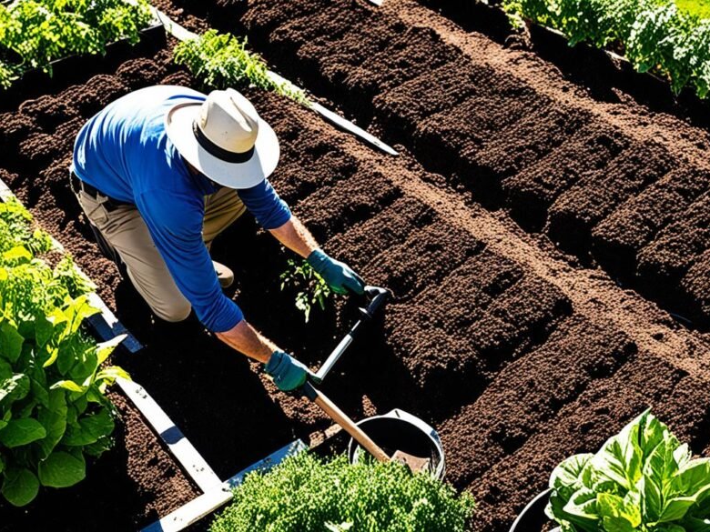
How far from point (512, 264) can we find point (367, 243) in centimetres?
90

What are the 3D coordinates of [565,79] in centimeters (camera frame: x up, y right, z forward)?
(139, 157, 731)

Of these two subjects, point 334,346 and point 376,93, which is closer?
point 334,346

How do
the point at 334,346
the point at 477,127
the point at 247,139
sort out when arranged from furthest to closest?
the point at 477,127
the point at 334,346
the point at 247,139

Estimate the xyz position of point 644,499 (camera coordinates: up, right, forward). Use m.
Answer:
(-0.91, 1.12, 3.81)

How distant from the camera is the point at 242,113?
15.7ft

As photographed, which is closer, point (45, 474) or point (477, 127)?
point (45, 474)

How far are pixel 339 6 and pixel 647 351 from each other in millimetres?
4037

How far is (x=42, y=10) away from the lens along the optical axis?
7349 mm

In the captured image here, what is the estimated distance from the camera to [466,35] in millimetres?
7827

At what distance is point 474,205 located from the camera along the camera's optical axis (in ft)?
21.5

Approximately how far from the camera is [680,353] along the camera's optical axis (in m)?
5.52

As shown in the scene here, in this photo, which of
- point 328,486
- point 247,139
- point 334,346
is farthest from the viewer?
point 334,346

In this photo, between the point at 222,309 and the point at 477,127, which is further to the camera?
the point at 477,127

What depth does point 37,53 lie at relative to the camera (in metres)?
7.24

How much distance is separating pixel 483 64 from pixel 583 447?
3.26 metres

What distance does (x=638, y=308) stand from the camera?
5.83 metres

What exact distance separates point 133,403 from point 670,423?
2849mm

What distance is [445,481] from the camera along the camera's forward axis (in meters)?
5.01

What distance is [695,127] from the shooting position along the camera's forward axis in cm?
681

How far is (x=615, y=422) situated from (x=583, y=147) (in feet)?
7.15

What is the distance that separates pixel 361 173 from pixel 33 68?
273cm

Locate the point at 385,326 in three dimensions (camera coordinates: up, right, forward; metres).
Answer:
(-0.35, 0.18, 5.64)
